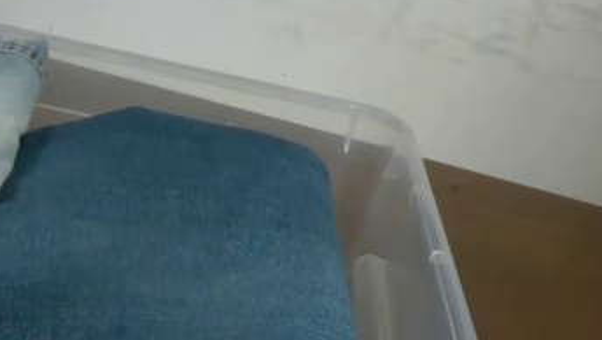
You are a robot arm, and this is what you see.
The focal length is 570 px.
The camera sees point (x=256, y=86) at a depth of 351 mm.
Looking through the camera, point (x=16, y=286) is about 181 mm away.
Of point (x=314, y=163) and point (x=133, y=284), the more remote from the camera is point (x=314, y=163).
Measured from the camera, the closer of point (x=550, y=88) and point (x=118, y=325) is point (x=118, y=325).
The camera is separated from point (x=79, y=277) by 187 mm.
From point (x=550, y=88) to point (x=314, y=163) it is 403 mm.
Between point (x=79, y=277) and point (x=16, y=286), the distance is 19 mm.
